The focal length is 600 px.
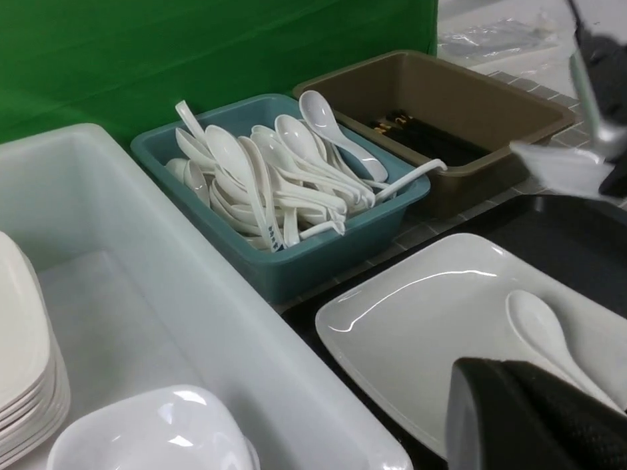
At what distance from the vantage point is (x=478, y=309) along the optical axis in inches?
23.98

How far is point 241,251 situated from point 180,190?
0.127 meters

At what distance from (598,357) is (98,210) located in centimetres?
52.0

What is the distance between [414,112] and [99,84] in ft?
1.582

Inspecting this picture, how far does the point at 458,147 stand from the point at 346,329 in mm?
393

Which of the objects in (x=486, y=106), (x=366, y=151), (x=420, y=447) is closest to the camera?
(x=420, y=447)

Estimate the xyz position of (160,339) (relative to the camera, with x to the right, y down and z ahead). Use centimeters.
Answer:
(-15.1, 10.4, 58.5)

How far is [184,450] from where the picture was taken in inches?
16.04

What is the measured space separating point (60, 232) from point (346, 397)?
44.5 cm

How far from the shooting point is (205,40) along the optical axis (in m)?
0.738

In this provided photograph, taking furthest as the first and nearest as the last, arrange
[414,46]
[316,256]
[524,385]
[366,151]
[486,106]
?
[414,46] → [486,106] → [366,151] → [316,256] → [524,385]

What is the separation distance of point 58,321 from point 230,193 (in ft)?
0.746

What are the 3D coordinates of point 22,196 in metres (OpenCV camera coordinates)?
(-0.309, -0.041, 0.622)

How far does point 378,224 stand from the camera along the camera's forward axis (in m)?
0.627

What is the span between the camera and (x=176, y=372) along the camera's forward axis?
55.1cm

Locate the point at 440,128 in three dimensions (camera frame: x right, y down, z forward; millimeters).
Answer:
(189, -160, 921)

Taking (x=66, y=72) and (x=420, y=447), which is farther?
(x=66, y=72)

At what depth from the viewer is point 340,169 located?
688 mm

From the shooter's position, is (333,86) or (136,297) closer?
(136,297)

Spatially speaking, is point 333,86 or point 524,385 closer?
point 524,385

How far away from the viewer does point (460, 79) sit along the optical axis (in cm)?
87.4

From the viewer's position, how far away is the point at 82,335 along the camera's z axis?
1.945 feet

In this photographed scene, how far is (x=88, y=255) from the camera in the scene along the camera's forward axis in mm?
692
